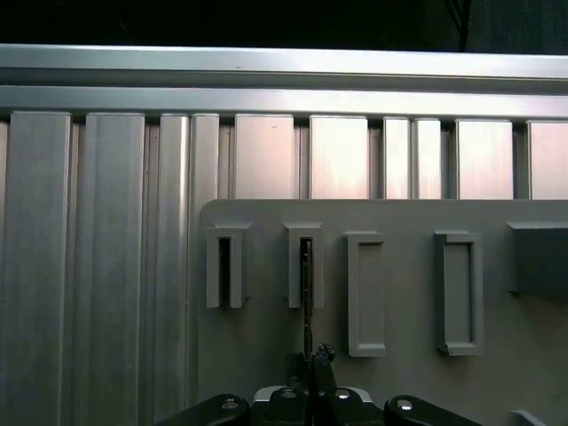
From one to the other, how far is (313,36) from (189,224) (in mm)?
1011

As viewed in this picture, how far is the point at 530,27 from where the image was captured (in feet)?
3.492

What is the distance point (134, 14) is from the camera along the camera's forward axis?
1021 mm

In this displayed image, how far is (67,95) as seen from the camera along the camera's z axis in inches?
7.17

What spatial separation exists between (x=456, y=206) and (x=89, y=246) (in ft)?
0.622

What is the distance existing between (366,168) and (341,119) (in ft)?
0.095

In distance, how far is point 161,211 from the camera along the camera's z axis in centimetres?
18.2

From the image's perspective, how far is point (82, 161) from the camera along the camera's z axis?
183 millimetres

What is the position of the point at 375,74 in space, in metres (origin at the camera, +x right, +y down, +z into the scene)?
(0.049, -0.076, 0.186)

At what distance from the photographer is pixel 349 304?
0.543 feet

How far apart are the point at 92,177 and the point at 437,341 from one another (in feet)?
0.638

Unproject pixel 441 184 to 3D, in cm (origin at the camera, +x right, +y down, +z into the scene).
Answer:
(8.5, -1.8, 18.7)

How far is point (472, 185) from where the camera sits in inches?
7.30

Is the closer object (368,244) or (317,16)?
(368,244)

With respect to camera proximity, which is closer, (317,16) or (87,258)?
(87,258)

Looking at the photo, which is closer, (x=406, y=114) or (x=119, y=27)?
(x=406, y=114)

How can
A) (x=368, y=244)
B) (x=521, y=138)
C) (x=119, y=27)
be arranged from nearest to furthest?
(x=368, y=244) < (x=521, y=138) < (x=119, y=27)

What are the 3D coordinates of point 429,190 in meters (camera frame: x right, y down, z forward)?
(0.077, -0.014, 0.185)

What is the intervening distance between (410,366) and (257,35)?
3.454 feet

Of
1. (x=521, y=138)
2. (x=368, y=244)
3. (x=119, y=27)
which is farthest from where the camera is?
(x=119, y=27)

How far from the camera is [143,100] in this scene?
18.3 cm

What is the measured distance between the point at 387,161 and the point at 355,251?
0.054 m

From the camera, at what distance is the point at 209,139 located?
183mm
